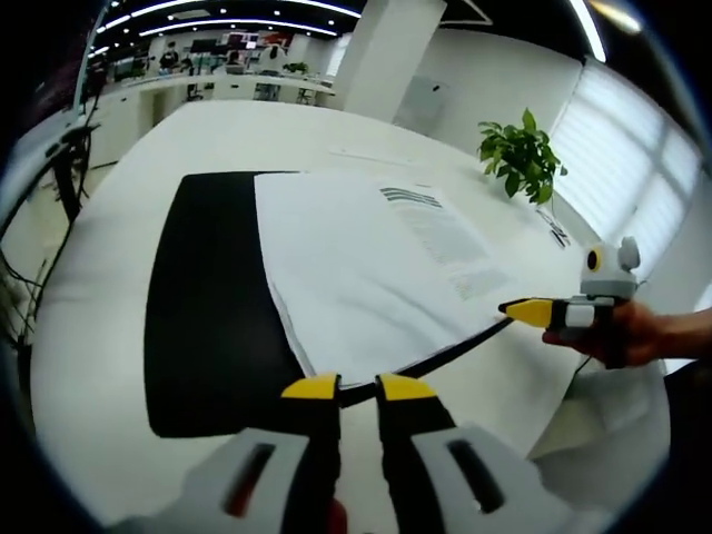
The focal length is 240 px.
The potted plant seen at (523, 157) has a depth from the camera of 636 mm.
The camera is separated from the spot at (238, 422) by 109 mm.
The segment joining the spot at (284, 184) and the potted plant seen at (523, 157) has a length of 837 mm.
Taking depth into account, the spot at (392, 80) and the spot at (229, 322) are 3132 mm apart.
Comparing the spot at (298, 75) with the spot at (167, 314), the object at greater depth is the spot at (298, 75).
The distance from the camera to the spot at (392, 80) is 2190 mm.
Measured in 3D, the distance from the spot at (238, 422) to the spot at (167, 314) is 98 mm.
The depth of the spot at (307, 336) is 163 mm.
